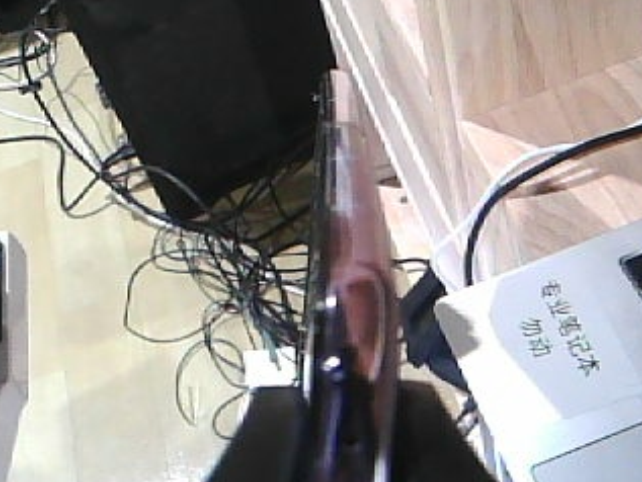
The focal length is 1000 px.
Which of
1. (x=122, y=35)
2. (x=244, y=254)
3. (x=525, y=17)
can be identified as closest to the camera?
(x=525, y=17)

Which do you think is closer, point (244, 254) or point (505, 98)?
point (505, 98)

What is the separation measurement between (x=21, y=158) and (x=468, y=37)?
1.449m

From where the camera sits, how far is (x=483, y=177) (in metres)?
0.581

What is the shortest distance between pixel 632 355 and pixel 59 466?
3.641 feet

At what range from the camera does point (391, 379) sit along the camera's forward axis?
0.358ft

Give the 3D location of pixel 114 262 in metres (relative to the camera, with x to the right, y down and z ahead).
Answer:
(-0.331, 0.034, 1.615)

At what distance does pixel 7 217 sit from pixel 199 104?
1.556ft

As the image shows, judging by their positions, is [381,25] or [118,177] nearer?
[381,25]

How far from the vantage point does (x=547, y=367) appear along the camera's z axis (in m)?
0.439

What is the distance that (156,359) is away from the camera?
147.6 centimetres

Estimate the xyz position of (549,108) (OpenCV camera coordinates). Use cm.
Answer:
(13.9, -8.1, 60.3)

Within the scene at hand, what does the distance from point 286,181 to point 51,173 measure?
1.514ft

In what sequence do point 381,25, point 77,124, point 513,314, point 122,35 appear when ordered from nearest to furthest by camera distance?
point 513,314, point 381,25, point 122,35, point 77,124

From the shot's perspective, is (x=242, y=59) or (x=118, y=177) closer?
(x=242, y=59)

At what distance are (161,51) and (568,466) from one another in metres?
1.090

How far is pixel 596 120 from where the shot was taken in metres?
0.592

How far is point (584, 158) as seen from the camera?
0.568 metres

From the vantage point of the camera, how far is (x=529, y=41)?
0.568 metres

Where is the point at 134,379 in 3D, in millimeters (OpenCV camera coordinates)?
(-269, 201, 1462)

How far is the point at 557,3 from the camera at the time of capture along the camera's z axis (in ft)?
1.735

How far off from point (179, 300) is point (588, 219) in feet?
3.491

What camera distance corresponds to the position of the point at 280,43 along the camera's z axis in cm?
145.3
